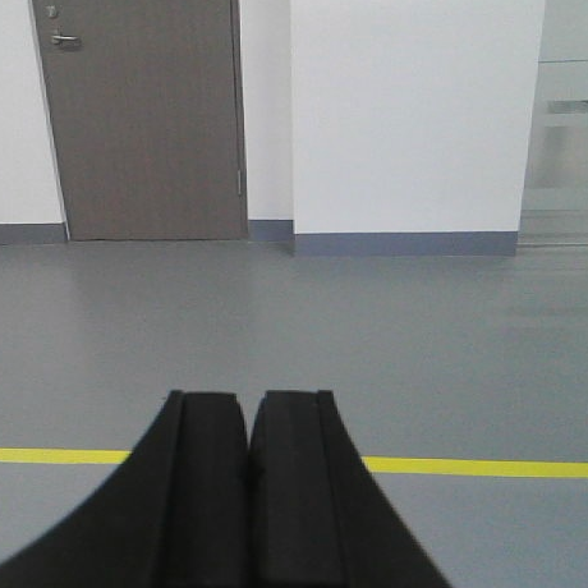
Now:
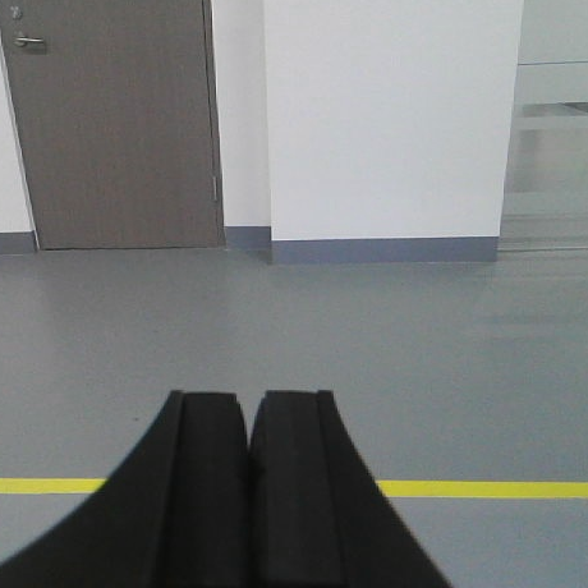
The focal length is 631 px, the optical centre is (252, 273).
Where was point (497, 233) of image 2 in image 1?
[517, 228]
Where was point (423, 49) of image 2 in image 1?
[445, 46]
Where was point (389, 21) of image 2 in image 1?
[411, 19]
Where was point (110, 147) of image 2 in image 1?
[139, 142]
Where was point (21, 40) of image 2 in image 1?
[56, 38]
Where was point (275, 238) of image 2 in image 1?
[297, 231]
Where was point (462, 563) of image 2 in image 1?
[469, 534]
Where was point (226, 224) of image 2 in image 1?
[250, 217]
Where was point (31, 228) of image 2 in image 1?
[62, 219]
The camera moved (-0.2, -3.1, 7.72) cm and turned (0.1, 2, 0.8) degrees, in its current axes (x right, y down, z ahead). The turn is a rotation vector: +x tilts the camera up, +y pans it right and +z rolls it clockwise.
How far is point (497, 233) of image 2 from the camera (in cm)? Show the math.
In image 1: (517, 228)
Lens distortion: small
With the camera's turn undone = (517, 228) rotated by (-0.1, -2, -0.8) degrees = (491, 226)
Parallax in y = 226 - 233 = -7 px, too small to triangulate
Estimated depth ≈ 265.3 cm
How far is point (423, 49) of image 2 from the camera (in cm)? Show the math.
In image 1: (445, 46)
Lens distortion: small
With the camera's turn undone = (445, 46) rotated by (-0.1, -2, -0.8) degrees = (418, 47)
Parallax in x = 418 - 423 = -5 px, too small to triangulate
Estimated depth ≈ 240.5 cm
